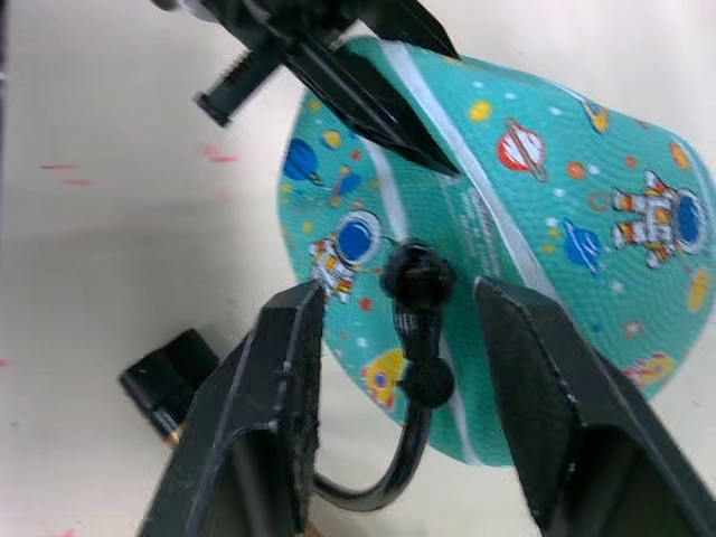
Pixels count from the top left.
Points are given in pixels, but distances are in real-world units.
Q1. how far pixel [314, 266] from pixel [392, 236]
Tell me briefly.
A1. Close to 0.043 m.

Q2. Along the viewing direction, how far away is pixel [24, 132]? Tell me briefly.
A2. 0.266 m.

Q3. Estimate depth: pixel [281, 301]. Answer in a sentence.
A3. It's roughly 0.084 m from the lens.

